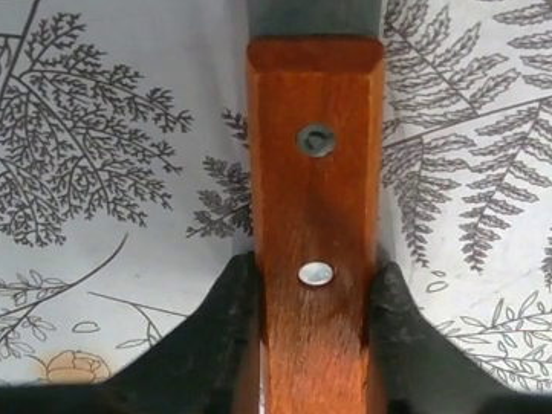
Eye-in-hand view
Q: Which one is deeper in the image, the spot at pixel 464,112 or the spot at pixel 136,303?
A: the spot at pixel 136,303
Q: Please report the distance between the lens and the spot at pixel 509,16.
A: 10.8 cm
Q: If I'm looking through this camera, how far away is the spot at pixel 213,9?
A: 11.1 cm
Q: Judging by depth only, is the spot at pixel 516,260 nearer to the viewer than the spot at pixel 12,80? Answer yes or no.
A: no
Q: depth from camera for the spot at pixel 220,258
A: 15.0 cm
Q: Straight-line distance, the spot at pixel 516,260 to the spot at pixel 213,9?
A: 8.6 cm
